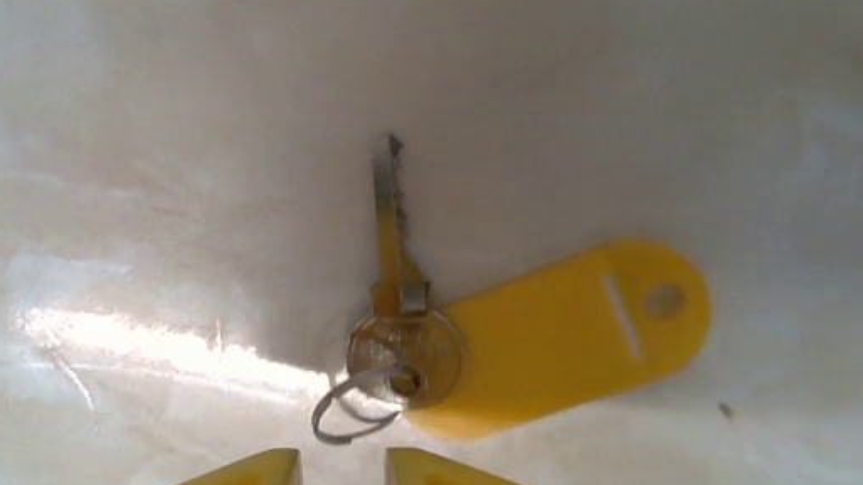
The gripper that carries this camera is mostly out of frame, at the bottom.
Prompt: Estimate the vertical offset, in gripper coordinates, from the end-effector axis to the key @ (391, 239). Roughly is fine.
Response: Up: 0.03 metres.

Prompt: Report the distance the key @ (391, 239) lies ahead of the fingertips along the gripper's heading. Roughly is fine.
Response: 0.02 metres.

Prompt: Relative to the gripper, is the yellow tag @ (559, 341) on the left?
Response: No.

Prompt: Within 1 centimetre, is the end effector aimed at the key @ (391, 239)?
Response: No.

